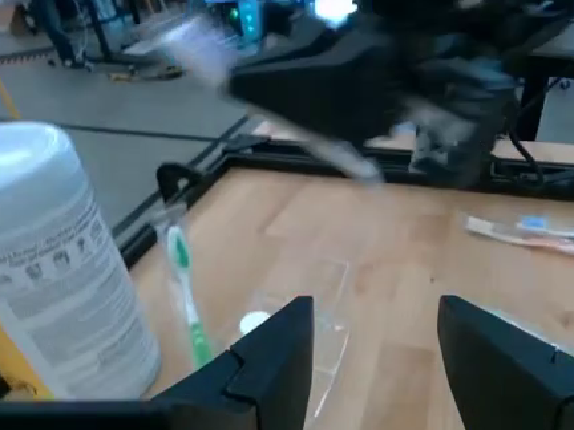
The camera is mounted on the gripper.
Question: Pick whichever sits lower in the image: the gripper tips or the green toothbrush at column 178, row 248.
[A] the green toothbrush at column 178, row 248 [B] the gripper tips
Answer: [B] the gripper tips

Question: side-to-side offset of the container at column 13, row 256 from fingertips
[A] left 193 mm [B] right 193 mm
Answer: [A] left 193 mm

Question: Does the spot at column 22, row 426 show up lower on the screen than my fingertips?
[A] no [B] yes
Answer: [B] yes

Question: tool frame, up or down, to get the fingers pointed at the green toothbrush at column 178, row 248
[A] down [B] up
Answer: [A] down

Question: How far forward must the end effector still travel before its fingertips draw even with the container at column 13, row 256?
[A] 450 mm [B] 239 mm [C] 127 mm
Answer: [C] 127 mm

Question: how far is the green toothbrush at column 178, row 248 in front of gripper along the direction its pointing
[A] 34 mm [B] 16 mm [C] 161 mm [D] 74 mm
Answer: [C] 161 mm

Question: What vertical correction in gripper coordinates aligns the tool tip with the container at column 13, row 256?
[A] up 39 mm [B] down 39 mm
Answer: [B] down 39 mm

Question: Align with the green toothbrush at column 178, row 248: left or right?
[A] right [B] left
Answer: [B] left

